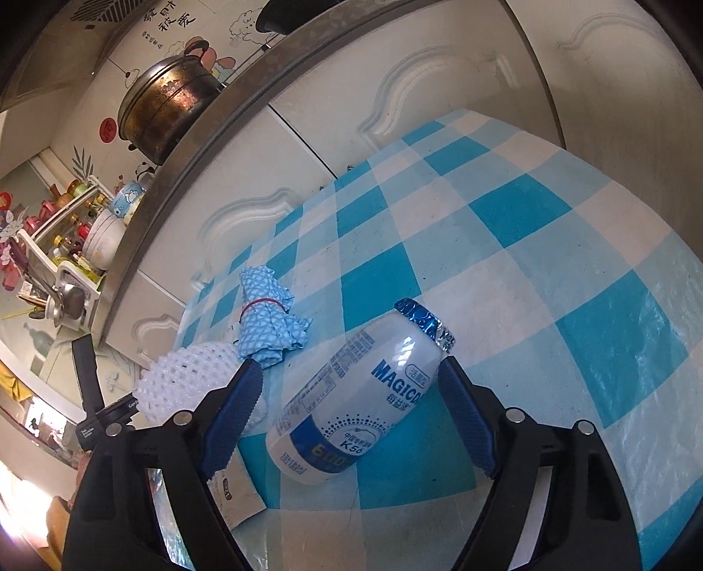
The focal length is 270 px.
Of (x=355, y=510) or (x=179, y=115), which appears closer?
(x=355, y=510)

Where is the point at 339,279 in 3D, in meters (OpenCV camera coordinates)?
(-0.011, -0.010, 0.221)

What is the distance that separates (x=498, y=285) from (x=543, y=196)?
78 mm

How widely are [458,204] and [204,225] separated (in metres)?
0.402

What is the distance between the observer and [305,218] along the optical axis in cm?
34.9

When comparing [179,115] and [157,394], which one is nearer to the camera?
[157,394]

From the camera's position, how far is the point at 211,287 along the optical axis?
1.486 ft

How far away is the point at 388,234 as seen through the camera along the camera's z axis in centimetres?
21.8

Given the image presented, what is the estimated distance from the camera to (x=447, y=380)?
0.313 feet

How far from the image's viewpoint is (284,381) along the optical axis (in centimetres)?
18.8

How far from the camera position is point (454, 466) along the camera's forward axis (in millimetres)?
92

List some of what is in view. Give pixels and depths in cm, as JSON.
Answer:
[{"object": "white drink bottle", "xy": [351, 395], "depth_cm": 9.6}, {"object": "small paper packet", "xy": [237, 492], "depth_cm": 13.3}]

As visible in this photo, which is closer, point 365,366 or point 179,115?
point 365,366

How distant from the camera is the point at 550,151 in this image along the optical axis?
15.5 centimetres

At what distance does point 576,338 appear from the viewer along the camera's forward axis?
89 millimetres

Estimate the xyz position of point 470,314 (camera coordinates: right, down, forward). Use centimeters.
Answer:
(6.2, 1.3, 13.2)

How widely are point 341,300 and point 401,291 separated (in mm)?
51

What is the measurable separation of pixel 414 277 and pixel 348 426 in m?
0.107
